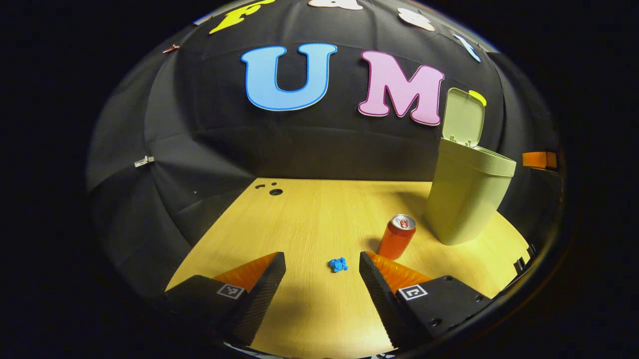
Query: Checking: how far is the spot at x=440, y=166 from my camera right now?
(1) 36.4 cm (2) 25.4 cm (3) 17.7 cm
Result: 1
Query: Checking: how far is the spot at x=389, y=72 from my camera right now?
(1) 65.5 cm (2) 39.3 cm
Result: 2
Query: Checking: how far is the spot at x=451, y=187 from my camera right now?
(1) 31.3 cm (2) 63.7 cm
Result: 1
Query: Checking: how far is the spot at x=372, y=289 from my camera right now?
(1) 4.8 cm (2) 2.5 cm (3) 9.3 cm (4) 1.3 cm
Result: 3
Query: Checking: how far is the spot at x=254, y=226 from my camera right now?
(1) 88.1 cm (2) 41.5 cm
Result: 2
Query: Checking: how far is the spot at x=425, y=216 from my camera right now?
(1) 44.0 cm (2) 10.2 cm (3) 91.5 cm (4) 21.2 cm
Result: 1
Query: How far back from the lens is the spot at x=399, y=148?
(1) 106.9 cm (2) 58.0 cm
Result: 2
